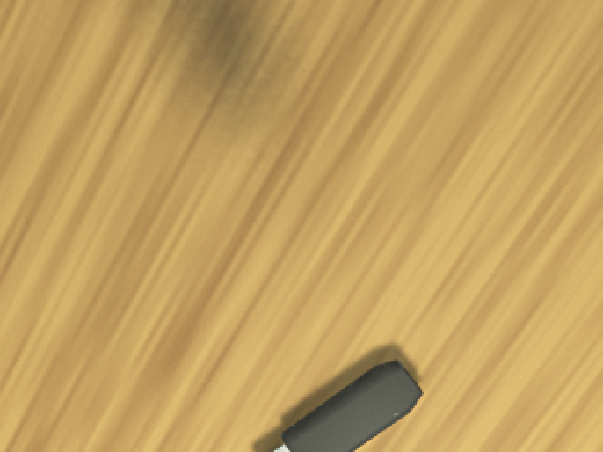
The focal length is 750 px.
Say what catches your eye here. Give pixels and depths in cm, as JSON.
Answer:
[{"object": "USB stick", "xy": [340, 426], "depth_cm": 20.8}]

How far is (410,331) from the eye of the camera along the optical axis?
211mm

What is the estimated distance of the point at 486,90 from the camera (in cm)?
20.0

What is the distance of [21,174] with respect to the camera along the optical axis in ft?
0.68

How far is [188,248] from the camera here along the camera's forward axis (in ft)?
0.69

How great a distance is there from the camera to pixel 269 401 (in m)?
0.22

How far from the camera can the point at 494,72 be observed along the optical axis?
0.655 ft

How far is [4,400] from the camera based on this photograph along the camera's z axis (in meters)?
0.22
